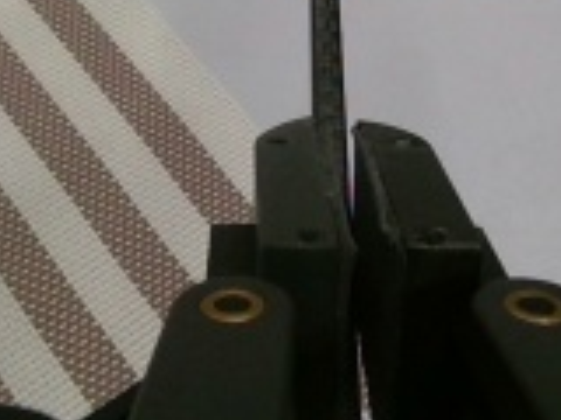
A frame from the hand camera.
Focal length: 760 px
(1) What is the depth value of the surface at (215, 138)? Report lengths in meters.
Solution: 0.19
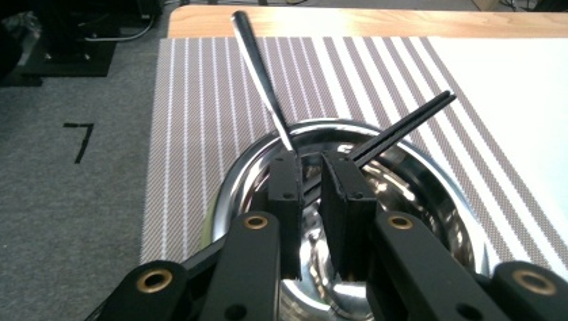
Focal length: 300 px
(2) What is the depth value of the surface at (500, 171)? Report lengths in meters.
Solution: 0.24
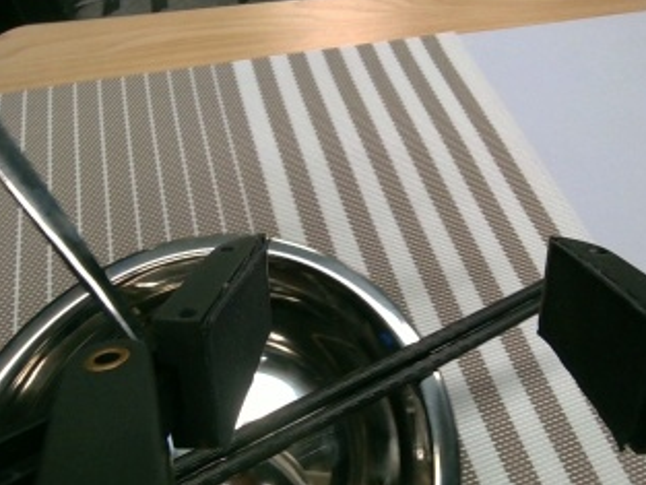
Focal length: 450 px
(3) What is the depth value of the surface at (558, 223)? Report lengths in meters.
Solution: 0.22
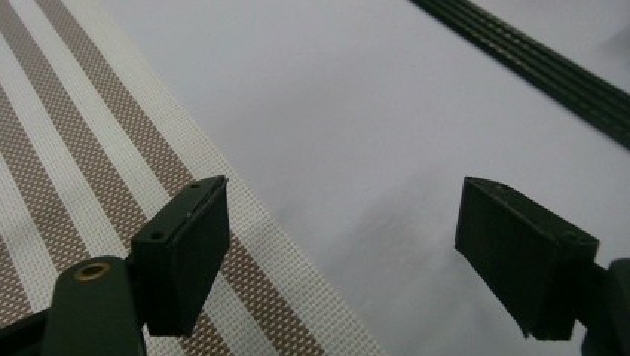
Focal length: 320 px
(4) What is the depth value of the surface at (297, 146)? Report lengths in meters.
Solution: 0.13
